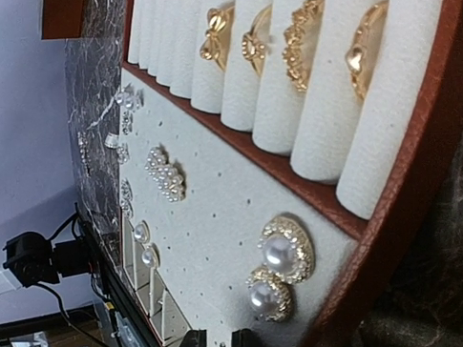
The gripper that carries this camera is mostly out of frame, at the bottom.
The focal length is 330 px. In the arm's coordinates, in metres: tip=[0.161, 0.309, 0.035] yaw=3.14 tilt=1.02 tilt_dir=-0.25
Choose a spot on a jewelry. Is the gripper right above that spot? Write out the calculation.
Jewelry: at (362, 56)
Where the gripper would land: (239, 334)
Offset right in the image ≈ 0.036 m
Offset up in the image ≈ 0.080 m
Image right, in the arm's axes = (cos(yaw), sin(yaw)) = (cos(3.14), sin(3.14)) = (-1.000, 0.002)
Image up, in the arm's axes = (-sin(yaw), cos(yaw)) = (-0.002, -1.000)
Move = offset right * image right + offset up * image up = 0.036 * (-1.000, 0.002) + 0.080 * (-0.002, -1.000) = (-0.036, -0.080) m
Target = tip + move = (0.161, 0.309) + (-0.036, -0.080) = (0.125, 0.229) m
Length of the move = sqrt((-0.036)^2 + (-0.080)^2) = 0.088 m
Lined up (within 0.02 m)? 0.088 >= 0.02, so no
